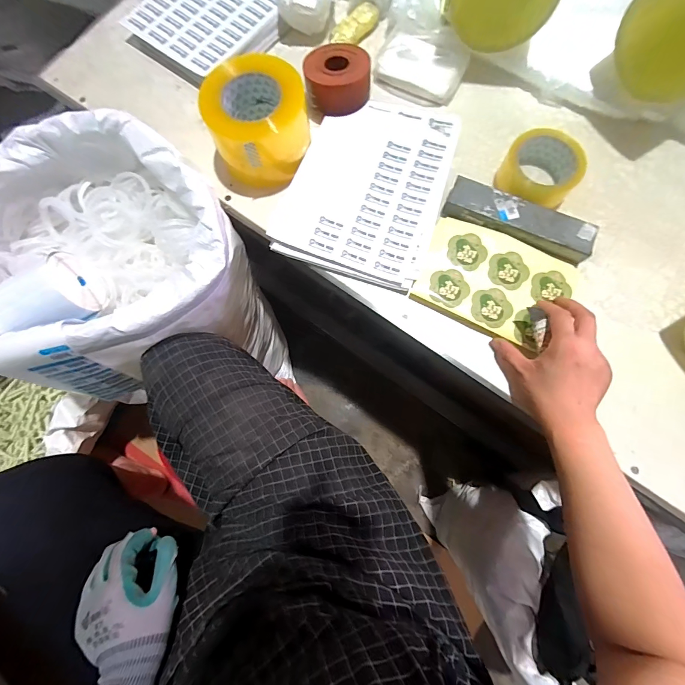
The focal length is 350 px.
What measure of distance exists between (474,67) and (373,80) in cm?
16.7

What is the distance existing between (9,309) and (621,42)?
0.904 m

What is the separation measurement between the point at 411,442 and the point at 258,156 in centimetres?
77.0

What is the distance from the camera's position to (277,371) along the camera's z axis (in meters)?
0.918

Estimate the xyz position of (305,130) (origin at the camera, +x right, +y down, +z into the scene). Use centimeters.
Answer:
(-5.2, -30.0, 49.2)

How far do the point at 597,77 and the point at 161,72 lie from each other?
2.269 feet

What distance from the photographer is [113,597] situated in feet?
1.205

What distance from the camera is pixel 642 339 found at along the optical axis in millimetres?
471

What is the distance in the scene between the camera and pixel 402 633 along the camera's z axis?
268 millimetres

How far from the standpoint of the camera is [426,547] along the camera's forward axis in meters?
0.436

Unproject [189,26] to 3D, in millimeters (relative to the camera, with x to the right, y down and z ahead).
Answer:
(-252, -521, 573)

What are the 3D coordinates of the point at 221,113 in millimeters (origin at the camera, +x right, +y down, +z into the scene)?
(-156, -294, 447)

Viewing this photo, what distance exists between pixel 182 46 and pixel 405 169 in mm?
424

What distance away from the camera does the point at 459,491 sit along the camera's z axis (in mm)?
833

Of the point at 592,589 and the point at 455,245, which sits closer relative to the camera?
the point at 592,589

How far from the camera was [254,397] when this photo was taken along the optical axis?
1.571 ft

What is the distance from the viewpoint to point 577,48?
1.737 feet

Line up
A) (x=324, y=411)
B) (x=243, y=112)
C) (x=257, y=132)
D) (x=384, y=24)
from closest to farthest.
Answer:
(x=257, y=132), (x=243, y=112), (x=384, y=24), (x=324, y=411)

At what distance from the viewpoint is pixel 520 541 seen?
0.562m

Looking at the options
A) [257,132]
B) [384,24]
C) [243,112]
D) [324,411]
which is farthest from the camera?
[324,411]

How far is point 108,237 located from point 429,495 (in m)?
0.889

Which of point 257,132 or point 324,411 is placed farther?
point 324,411

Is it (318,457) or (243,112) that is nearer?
(318,457)
